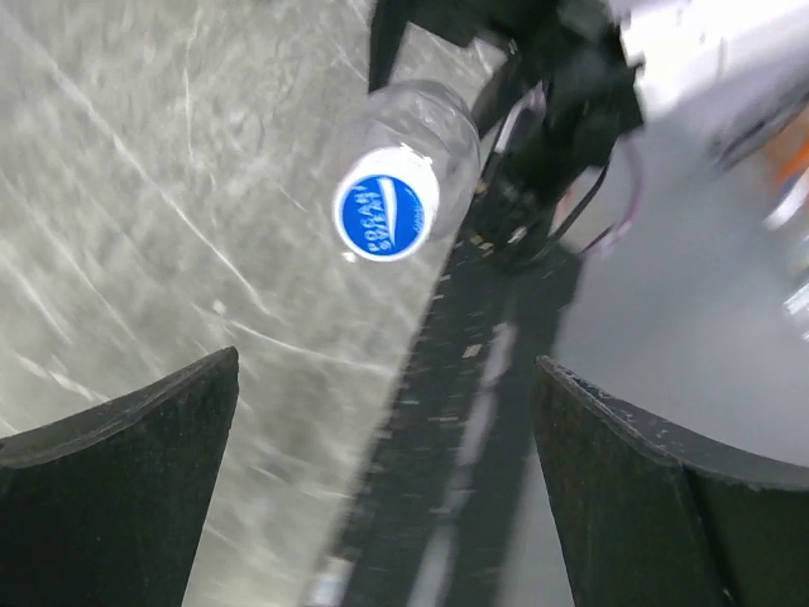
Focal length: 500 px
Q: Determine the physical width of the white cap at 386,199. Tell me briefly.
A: 3.0 cm or so.
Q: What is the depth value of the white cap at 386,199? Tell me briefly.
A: Roughly 14.2 cm from the viewpoint.
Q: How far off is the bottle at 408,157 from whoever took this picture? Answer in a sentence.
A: Its depth is about 14.4 cm.
